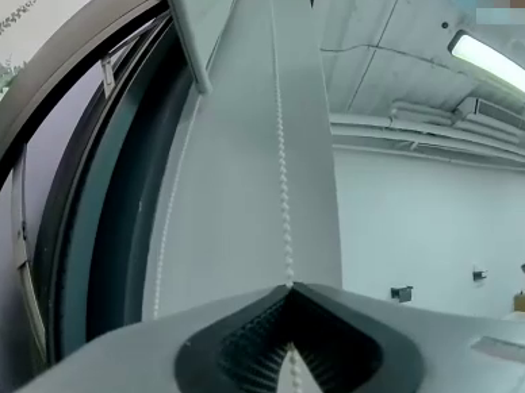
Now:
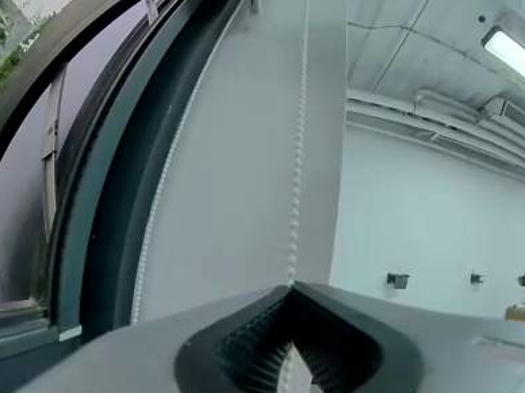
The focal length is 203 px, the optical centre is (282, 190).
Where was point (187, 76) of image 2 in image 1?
[156, 159]
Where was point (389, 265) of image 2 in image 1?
[390, 279]
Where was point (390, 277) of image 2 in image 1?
[394, 292]
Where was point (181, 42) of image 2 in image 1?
[145, 115]
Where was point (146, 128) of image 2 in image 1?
[121, 232]
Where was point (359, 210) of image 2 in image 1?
[351, 230]
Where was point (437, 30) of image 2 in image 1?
[402, 43]
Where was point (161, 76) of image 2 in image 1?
[128, 162]
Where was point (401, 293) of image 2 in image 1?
[407, 305]
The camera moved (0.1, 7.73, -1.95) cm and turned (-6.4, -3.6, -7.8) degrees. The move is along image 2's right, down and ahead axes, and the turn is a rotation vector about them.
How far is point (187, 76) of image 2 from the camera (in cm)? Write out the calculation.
In image 1: (156, 159)
Lens distortion: too large to triangulate
Estimated depth ≈ 24.9 cm
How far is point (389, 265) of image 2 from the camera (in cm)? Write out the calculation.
In image 1: (390, 279)
Lens distortion: too large to triangulate
Estimated depth ≈ 172.4 cm
